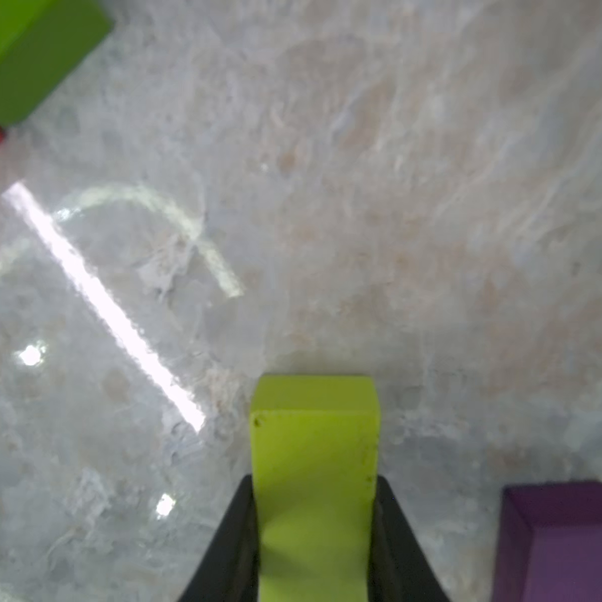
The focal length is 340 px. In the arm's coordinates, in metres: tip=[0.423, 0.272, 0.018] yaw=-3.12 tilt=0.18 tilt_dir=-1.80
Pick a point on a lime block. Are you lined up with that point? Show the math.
Lime block: pixel (316, 427)
Where the gripper would land: (319, 493)
Gap right in the picture ≈ -0.001 m
Gap up in the picture ≈ 0.029 m
Picture right, in the arm's axes = (cos(yaw), sin(yaw)) = (cos(-3.12), sin(-3.12)) = (-1.000, -0.022)
Picture up, in the arm's axes = (-sin(yaw), cos(yaw)) = (0.022, -1.000)
Move = gap right × picture right + gap up × picture up = -0.001 × (-1.000, -0.022) + 0.029 × (0.022, -1.000) = (0.002, -0.029) m
New position = tip + move = (0.423, 0.272) + (0.002, -0.029) = (0.425, 0.243) m
Distance to move = √(0.002² + (-0.029)²) = 0.029 m
Lined up (within 0.02 m)? 0.029 ≥ 0.02, so no
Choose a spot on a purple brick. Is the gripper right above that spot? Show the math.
Purple brick: pixel (566, 542)
Where the gripper would land: (319, 493)
Gap right in the picture ≈ 0.065 m
Gap up in the picture ≈ -0.006 m
Picture right, in the arm's axes = (cos(yaw), sin(yaw)) = (cos(-3.12), sin(-3.12)) = (-1.000, -0.022)
Picture up, in the arm's axes = (-sin(yaw), cos(yaw)) = (0.022, -1.000)
Move = gap right × picture right + gap up × picture up = 0.065 × (-1.000, -0.022) + (-0.006) × (0.022, -1.000) = (-0.065, 0.005) m
New position = tip + move = (0.423, 0.272) + (-0.065, 0.005) = (0.358, 0.277) m
Distance to move = √((-0.065)² + 0.005²) = 0.065 m
Lined up (within 0.02 m)? 0.065 ≥ 0.02, so no
